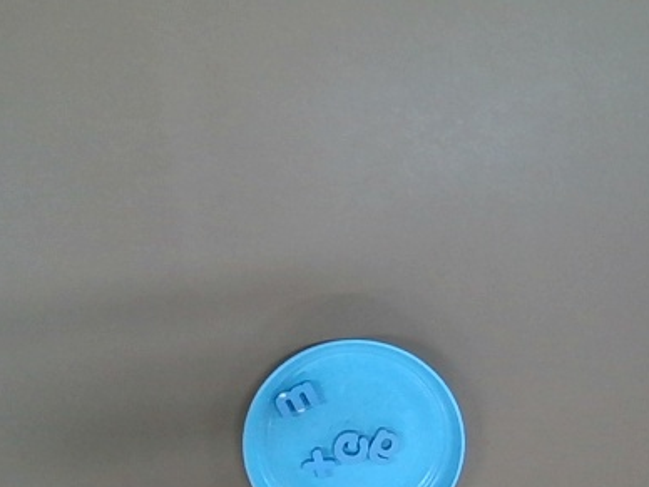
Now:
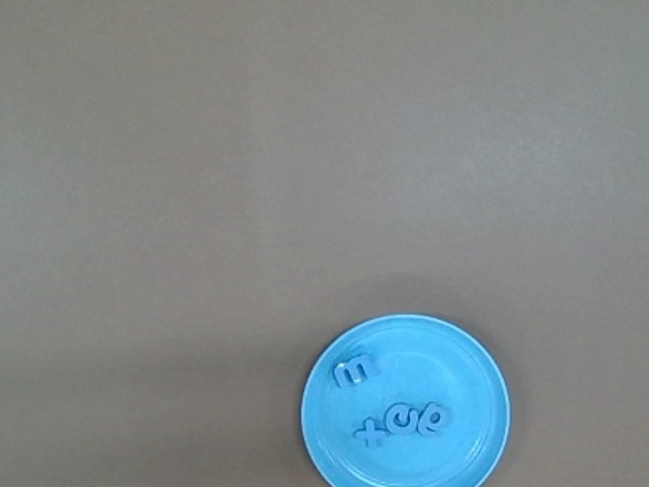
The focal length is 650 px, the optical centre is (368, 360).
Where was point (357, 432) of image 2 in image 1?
[304, 463]
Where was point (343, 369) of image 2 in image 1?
[285, 398]
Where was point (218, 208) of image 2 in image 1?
[135, 230]
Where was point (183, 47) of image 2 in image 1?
[80, 50]
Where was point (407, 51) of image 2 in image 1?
[335, 47]
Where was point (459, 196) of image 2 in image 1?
[400, 207]
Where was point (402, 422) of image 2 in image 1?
[351, 450]
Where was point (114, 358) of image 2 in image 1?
[35, 398]
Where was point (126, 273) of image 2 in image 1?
[39, 306]
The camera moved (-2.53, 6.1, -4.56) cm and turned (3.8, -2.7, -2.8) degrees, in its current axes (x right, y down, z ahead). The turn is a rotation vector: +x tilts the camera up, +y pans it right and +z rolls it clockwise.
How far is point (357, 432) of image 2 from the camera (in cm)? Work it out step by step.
Match in image 1: (304, 463)
Lens distortion: small
With the camera's turn undone = (304, 463) rotated by (-3.8, 2.7, 2.8) degrees = (328, 505)
Disparity in y = 505 - 432 = 73 px
Pixels from centre = 505 - 360 = 145 px
Depth = (focal length * move down - pixels from centre * move ahead) / disparity = (650 * 6.1 - 145 * (-4.56)) / 73 = (3965 - (-661.2)) / 73 = 4626.2 / 73 = 63.4 cm
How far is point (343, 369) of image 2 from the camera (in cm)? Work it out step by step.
Match in image 1: (285, 398)
Lens distortion: small
With the camera's turn undone = (285, 398) rotated by (-3.8, 2.7, 2.8) degrees = (313, 438)
Disparity in y = 438 - 369 = 69 px
Pixels from centre = 438 - 360 = 78 px
Depth = (focal length * move down - pixels from centre * move ahead) / disparity = (650 * 6.1 - 78 * (-4.56)) / 69 = (3965 - (-355.68)) / 69 = 4320.68 / 69 = 62.6 cm
